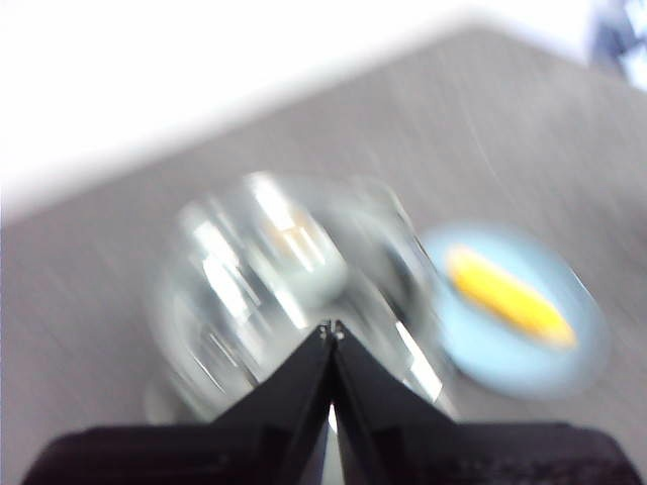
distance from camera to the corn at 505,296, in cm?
Maybe 51.4 centimetres.
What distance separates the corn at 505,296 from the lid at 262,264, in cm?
Somewhere around 29.0 centimetres.
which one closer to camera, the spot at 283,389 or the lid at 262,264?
The nearer one is the spot at 283,389.
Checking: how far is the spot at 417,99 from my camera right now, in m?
Estimated at 0.889 metres.
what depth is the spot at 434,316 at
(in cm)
The spot at 434,316 sits about 38.5 centimetres away.
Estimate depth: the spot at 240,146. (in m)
That's 0.811 metres.
